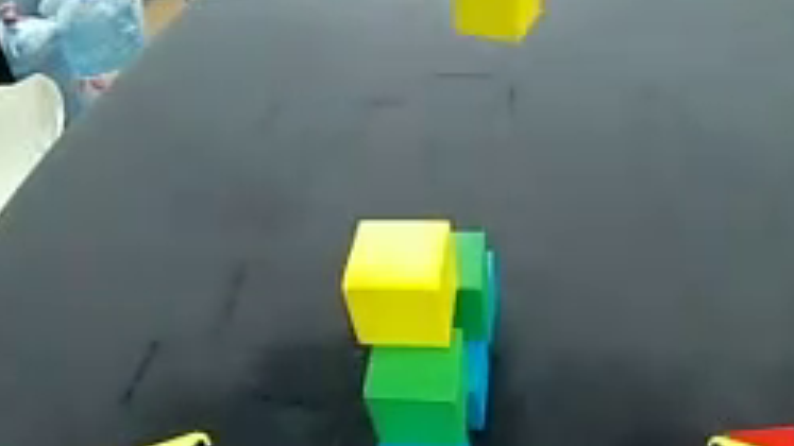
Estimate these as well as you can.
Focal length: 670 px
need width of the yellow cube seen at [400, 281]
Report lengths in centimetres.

3.4 centimetres

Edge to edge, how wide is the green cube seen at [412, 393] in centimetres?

3.1 centimetres

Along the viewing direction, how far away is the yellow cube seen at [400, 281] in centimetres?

20.3 centimetres

